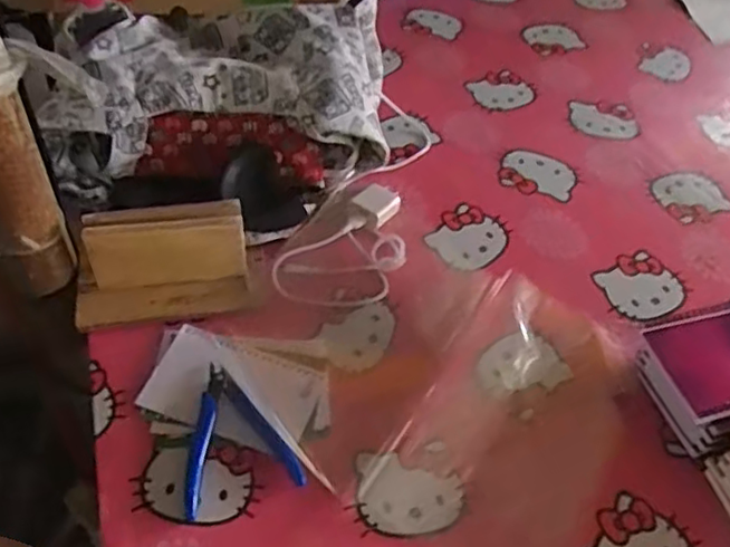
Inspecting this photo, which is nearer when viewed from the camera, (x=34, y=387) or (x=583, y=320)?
(x=583, y=320)

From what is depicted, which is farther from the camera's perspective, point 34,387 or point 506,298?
point 34,387

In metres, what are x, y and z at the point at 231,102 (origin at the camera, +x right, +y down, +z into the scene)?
(-0.128, -0.164, 0.675)

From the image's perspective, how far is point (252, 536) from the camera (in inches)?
19.30

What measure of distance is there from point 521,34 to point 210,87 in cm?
47.5

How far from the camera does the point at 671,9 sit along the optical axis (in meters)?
1.009

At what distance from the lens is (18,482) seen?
1.348 m

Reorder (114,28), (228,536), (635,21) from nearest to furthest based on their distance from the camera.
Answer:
(228,536) → (114,28) → (635,21)

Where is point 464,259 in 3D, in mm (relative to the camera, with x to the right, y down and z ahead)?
(95, -13, 671)

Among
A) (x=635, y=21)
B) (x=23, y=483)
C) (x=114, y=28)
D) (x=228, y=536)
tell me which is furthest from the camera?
(x=23, y=483)

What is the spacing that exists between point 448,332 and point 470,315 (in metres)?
0.027

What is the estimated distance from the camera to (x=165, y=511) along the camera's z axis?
50.1 cm

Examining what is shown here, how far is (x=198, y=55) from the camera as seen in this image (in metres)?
0.716

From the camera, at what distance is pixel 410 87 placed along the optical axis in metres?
0.842

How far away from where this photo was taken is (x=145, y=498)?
0.502m

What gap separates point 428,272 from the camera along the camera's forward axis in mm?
653

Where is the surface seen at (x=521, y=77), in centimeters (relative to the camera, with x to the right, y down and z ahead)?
(19.4, -24.2, 87.4)

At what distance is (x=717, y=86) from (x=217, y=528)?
2.583 feet

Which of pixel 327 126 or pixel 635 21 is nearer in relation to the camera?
pixel 327 126

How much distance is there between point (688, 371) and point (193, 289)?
40.8cm

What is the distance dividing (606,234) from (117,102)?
0.486 meters

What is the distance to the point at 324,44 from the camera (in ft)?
2.314

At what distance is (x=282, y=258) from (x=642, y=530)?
360mm
